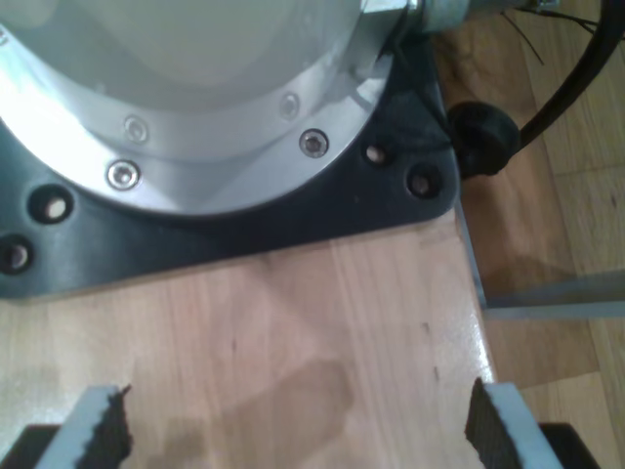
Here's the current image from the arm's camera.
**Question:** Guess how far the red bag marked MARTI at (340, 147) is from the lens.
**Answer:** I can't tell, because I don't see any red bag marked MARTI.

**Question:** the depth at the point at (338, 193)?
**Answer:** 17.2 cm.

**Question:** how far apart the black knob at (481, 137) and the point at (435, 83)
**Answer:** 2.3 cm.

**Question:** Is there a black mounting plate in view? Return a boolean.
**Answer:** True

